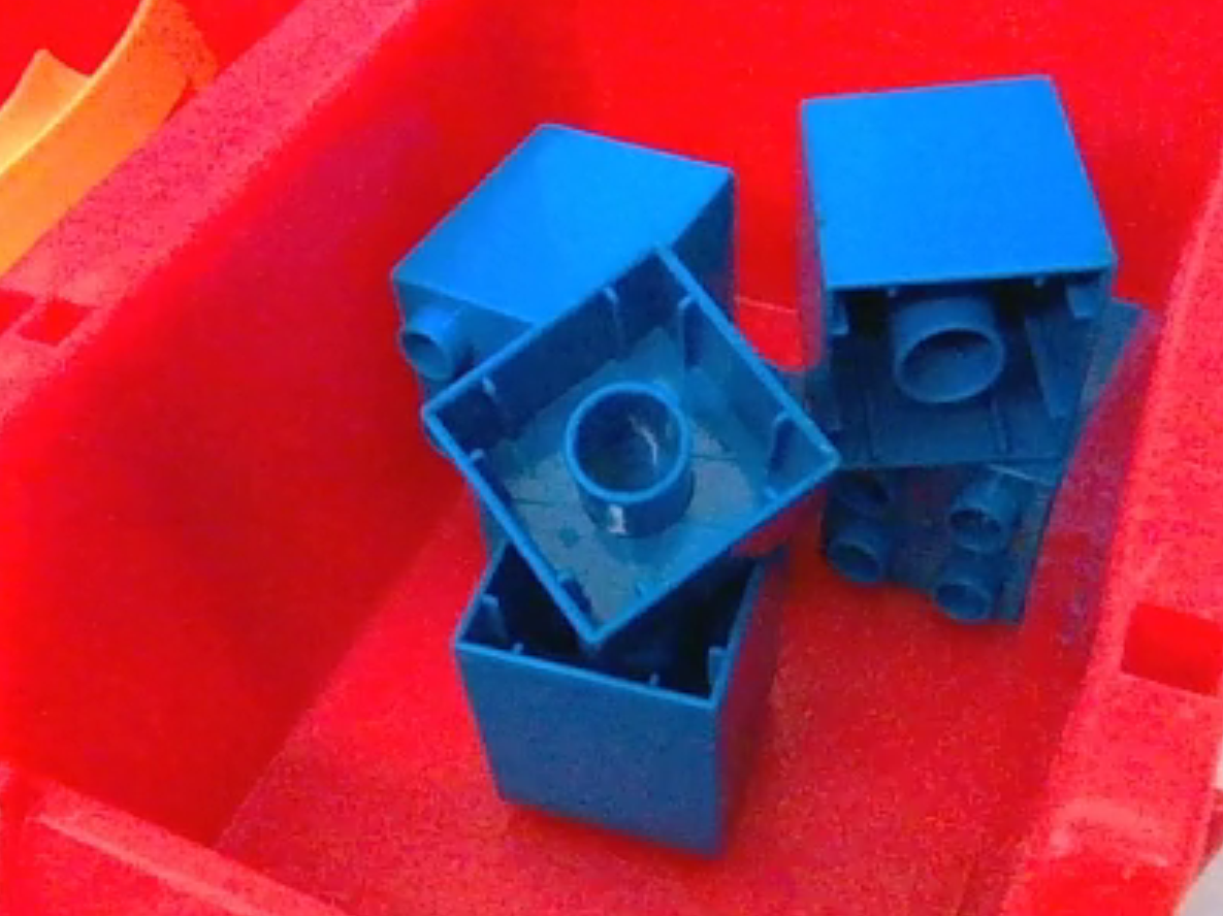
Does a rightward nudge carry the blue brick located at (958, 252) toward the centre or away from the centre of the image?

away from the centre

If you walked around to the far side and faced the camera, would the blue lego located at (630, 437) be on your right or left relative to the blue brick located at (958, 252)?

right

